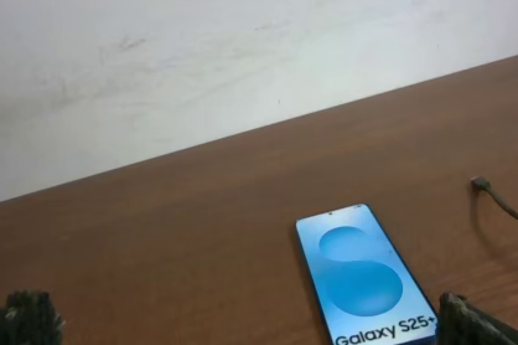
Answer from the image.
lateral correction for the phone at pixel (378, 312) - Right.
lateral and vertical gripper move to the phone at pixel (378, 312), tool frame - Right by 4 in, down by 6 in.
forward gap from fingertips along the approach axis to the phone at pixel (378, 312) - 6 in.
